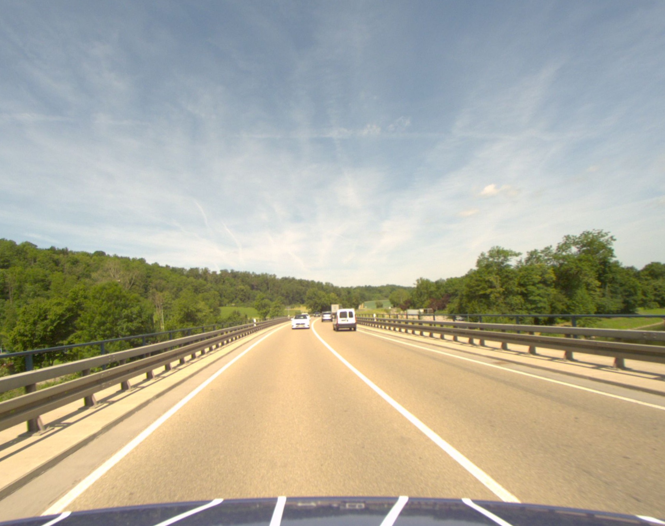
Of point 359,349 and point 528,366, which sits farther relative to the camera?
point 359,349

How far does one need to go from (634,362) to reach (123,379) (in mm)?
9652

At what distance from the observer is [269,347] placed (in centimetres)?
1709

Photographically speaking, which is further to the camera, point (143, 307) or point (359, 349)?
point (143, 307)

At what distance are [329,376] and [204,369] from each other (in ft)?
12.8

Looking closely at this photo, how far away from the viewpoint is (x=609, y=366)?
9.02 metres

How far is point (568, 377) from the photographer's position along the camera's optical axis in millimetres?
8283

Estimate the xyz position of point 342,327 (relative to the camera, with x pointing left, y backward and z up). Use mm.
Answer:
(-595, -26605, -4754)

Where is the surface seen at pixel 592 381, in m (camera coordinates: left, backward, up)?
(-5.18, -7.82, -2.42)

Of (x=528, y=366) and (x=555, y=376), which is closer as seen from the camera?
(x=555, y=376)

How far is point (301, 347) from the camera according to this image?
1697cm

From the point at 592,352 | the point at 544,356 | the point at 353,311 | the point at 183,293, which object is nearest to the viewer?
the point at 592,352

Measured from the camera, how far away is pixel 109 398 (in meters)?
6.51

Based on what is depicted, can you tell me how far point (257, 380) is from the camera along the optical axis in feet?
28.4

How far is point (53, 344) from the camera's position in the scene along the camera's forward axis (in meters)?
54.6

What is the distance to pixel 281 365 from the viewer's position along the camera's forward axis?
11.3 metres

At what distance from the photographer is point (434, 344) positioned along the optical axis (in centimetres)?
1589

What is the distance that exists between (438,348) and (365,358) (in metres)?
3.90

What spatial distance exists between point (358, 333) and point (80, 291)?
59.8 m

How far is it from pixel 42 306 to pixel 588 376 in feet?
236

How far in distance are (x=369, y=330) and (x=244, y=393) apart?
894 inches

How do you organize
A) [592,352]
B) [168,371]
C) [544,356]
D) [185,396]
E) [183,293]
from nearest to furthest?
[185,396]
[592,352]
[168,371]
[544,356]
[183,293]

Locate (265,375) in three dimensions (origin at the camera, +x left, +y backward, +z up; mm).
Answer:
(1890, -9550, -3089)
